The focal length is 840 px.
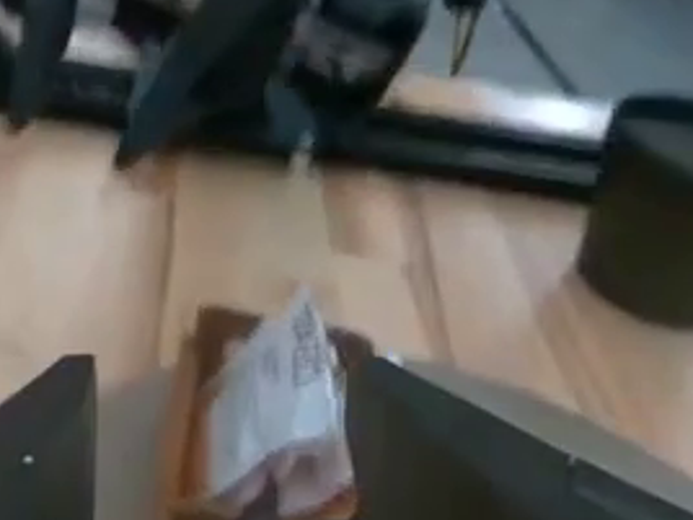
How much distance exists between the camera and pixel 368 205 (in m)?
0.551

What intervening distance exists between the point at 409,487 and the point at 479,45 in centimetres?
341.7

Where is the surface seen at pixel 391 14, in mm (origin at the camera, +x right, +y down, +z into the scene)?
(14, -86, 302)

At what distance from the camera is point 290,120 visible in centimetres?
56.5

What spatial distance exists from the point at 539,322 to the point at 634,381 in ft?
0.179

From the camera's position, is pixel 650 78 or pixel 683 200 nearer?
pixel 683 200

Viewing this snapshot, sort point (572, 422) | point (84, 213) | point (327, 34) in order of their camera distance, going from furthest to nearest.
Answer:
1. point (84, 213)
2. point (572, 422)
3. point (327, 34)

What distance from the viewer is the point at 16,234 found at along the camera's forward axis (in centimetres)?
43.3

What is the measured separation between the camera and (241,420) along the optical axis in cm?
28.6

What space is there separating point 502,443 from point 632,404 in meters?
0.397

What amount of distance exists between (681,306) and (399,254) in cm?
15.3

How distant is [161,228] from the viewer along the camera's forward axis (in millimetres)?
471

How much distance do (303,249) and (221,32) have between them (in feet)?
0.798

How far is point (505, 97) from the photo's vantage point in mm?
736

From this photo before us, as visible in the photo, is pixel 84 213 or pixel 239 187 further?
pixel 239 187

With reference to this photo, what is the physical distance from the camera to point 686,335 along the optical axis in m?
0.525

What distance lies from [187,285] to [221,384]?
0.138 m

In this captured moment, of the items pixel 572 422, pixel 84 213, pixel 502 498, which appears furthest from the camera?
pixel 84 213

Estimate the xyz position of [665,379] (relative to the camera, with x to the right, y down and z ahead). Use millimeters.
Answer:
(160, 62, 484)

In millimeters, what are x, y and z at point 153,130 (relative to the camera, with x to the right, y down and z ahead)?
(-58, -39, 245)

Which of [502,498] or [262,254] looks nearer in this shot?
[502,498]

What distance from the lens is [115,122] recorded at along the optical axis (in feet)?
1.791

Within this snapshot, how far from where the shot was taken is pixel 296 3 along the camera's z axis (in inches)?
10.68
